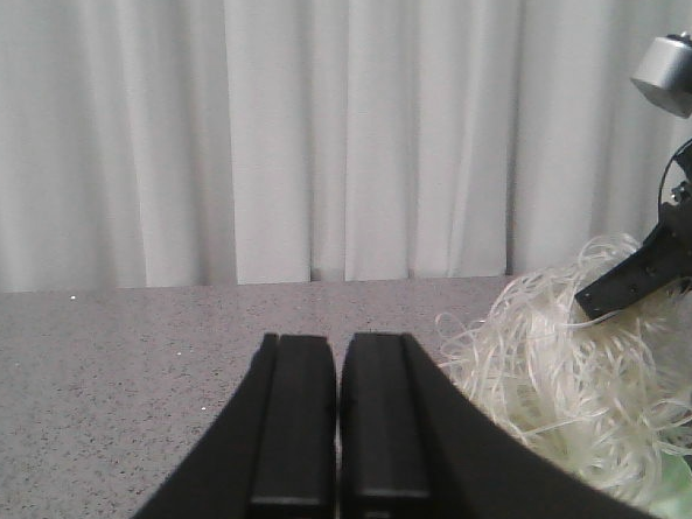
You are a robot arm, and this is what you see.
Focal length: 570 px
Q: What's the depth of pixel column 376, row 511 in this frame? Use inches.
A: 3.0 in.
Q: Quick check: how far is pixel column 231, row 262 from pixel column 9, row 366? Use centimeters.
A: 29.3 cm.
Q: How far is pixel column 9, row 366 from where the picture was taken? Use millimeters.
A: 548 mm.
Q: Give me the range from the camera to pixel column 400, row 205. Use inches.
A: 28.9 in.
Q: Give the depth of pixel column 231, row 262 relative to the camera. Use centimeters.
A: 77.0 cm.
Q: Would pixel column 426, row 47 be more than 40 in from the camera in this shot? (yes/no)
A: No.
